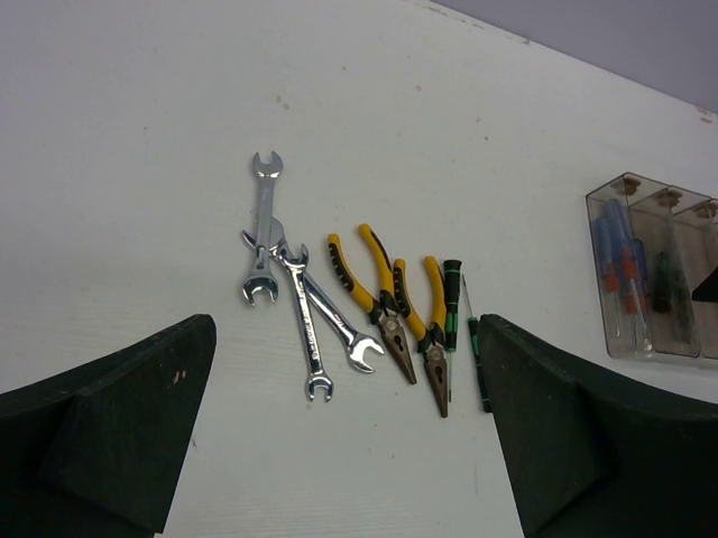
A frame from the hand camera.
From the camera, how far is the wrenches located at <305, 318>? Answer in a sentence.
The distance from the camera to the wrenches located at <305, 318> comes out to 0.395 meters.
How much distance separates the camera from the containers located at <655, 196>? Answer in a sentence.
The distance between the lens and the containers located at <655, 196> is 0.593 meters.
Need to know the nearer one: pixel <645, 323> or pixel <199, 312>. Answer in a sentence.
Between pixel <645, 323> and pixel <199, 312>, the one closer to the camera is pixel <199, 312>.
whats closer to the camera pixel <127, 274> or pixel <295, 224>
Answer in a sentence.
Comparing pixel <127, 274> and pixel <295, 224>, the smaller distance from the camera belongs to pixel <127, 274>.
